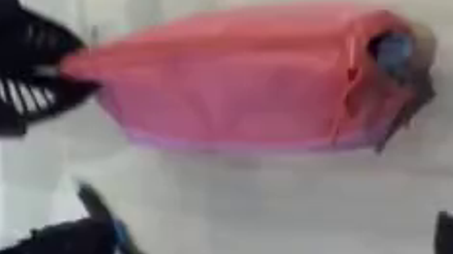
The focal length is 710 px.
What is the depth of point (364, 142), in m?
0.430
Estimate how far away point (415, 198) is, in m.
0.424
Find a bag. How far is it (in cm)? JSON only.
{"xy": [297, 78], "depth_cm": 38.8}
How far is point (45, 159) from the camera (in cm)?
59.1
